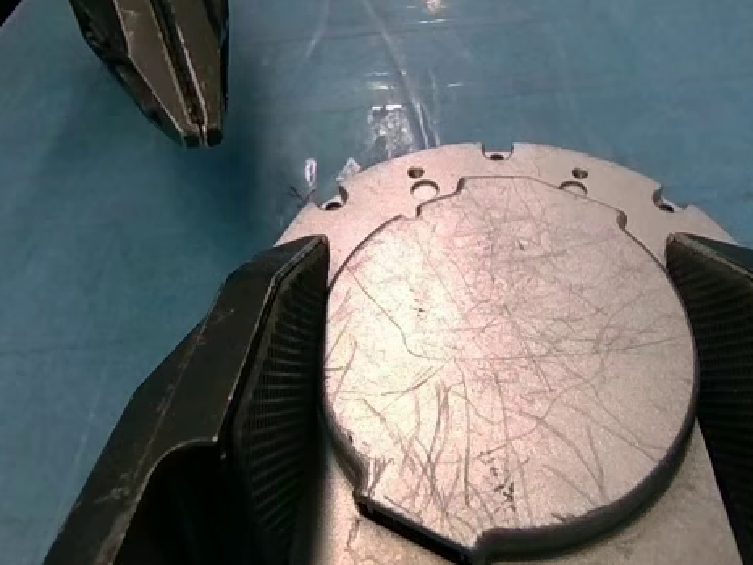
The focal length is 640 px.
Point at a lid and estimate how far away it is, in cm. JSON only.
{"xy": [504, 347], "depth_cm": 8.7}
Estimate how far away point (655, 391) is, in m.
0.082
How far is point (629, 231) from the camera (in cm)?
10.6
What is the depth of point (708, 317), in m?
0.088
